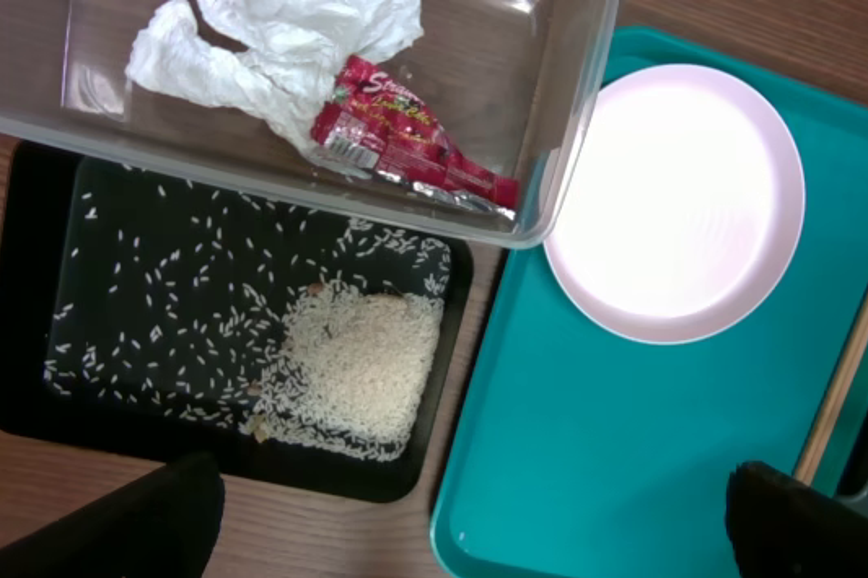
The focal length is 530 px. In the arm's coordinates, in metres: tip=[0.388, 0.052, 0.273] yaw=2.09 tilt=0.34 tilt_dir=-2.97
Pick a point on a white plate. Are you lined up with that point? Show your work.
White plate: at (673, 241)
Going straight down, the gripper lands at: (428, 288)
Offset right in the image ≈ 0.173 m
Offset up in the image ≈ 0.032 m
Image right, in the arm's axes = (cos(yaw), sin(yaw)) = (cos(2.09), sin(2.09)) = (-0.496, 0.868)
Image up, in the arm's axes = (-sin(yaw), cos(yaw)) = (-0.868, -0.496)
Move = offset right × image right + offset up × image up = 0.173 × (-0.496, 0.868) + 0.032 × (-0.868, -0.496) = (-0.114, 0.134) m
Target = tip + move = (0.388, 0.052) + (-0.114, 0.134) = (0.274, 0.186) m
Length of the move = √((-0.114)² + 0.134²) = 0.176 m
Lined up (within 0.02 m)? 0.176 ≥ 0.02, so no
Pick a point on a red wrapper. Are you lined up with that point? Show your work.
Red wrapper: at (380, 131)
Going straight down, the gripper lands at: (428, 288)
Offset right in the image ≈ -0.030 m
Offset up in the image ≈ 0.100 m
Image right, in the arm's axes = (cos(yaw), sin(yaw)) = (cos(2.09), sin(2.09)) = (-0.496, 0.868)
Image up, in the arm's axes = (-sin(yaw), cos(yaw)) = (-0.868, -0.496)
Move = offset right × image right + offset up × image up = -0.030 × (-0.496, 0.868) + 0.100 × (-0.868, -0.496) = (-0.072, -0.076) m
Target = tip + move = (0.388, 0.052) + (-0.072, -0.076) = (0.316, -0.024) m
Length of the move = √((-0.072)² + (-0.076)²) = 0.105 m
Lined up (within 0.02 m)? 0.105 ≥ 0.02, so no
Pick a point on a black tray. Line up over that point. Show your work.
Black tray: at (122, 429)
Going straight down, the gripper lands at: (428, 288)
Offset right in the image ≈ -0.208 m
Offset up in the image ≈ -0.095 m
Image right, in the arm's axes = (cos(yaw), sin(yaw)) = (cos(2.09), sin(2.09)) = (-0.496, 0.868)
Image up, in the arm's axes = (-sin(yaw), cos(yaw)) = (-0.868, -0.496)
Move = offset right × image right + offset up × image up = -0.208 × (-0.496, 0.868) + (-0.095) × (-0.868, -0.496) = (0.186, -0.133) m
Target = tip + move = (0.388, 0.052) + (0.186, -0.133) = (0.574, -0.081) m
Length of the move = √(0.186² + (-0.133)²) = 0.229 m
Already lined up (within 0.02 m)? 0.229 ≥ 0.02, so no
